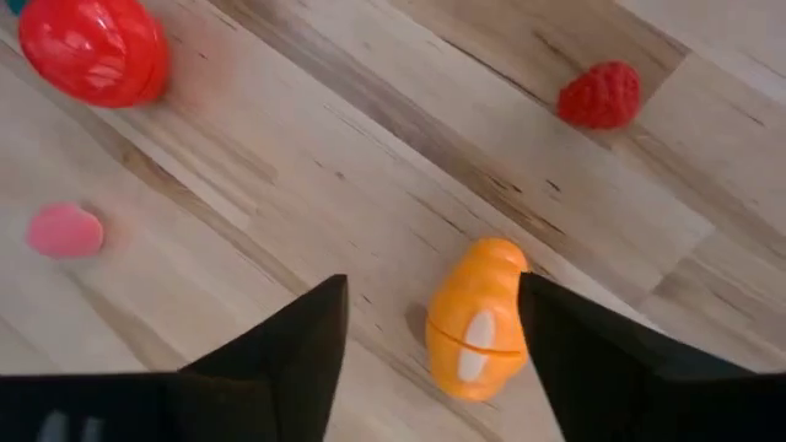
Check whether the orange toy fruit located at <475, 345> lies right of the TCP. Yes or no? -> yes
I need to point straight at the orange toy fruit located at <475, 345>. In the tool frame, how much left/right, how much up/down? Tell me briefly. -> You'd move 1.8 cm right and 4.1 cm down.
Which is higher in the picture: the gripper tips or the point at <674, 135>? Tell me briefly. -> In the picture, the point at <674, 135> appears higher than the gripper tips.
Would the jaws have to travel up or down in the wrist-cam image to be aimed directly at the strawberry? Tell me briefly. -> Shift up, then it points at the strawberry.
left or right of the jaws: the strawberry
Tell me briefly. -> Going by the photo, right.
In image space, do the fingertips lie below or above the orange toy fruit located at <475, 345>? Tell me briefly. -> In the picture, the fingertips are above the orange toy fruit located at <475, 345>.
